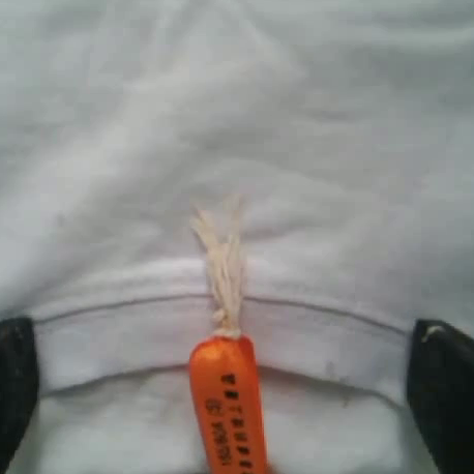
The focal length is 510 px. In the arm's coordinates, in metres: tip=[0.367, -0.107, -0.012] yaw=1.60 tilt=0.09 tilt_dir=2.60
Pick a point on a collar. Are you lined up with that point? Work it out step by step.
Collar: pixel (326, 336)
Spot straight below the gripper: (227, 356)
Gap right in the picture ≈ 0.024 m
Gap up in the picture ≈ 0.003 m
Picture right, in the arm's axes = (cos(yaw), sin(yaw)) = (cos(1.60), sin(1.60)) = (-0.029, 1.000)
Picture up, in the arm's axes = (-sin(yaw), cos(yaw)) = (-1.000, -0.029)
Move = gap right × picture right + gap up × picture up = 0.024 × (-0.029, 1.000) + 0.003 × (-1.000, -0.029) = (-0.004, 0.024) m
New position = tip + move = (0.367, -0.107) + (-0.004, 0.024) = (0.363, -0.083) m
Distance to move = √((-0.004)² + 0.024²) = 0.024 m
Lined up (within 0.02 m)? 0.024 ≥ 0.02, so no
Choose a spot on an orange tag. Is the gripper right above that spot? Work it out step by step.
Orange tag: pixel (229, 435)
Spot straight below the gripper: (227, 356)
Gap right in the picture ≈ 0.000 m
Gap up in the picture ≈ -0.013 m
Picture right, in the arm's axes = (cos(yaw), sin(yaw)) = (cos(1.60), sin(1.60)) = (-0.029, 1.000)
Picture up, in the arm's axes = (-sin(yaw), cos(yaw)) = (-1.000, -0.029)
Move = gap right × picture right + gap up × picture up = 0.000 × (-0.029, 1.000) + (-0.013) × (-1.000, -0.029) = (0.013, 0.000) m
New position = tip + move = (0.367, -0.107) + (0.013, 0.000) = (0.380, -0.107) m
Distance to move = √(0.013² + 0.000²) = 0.013 m
Lined up (within 0.02 m)? 0.013 < 0.02, so yes
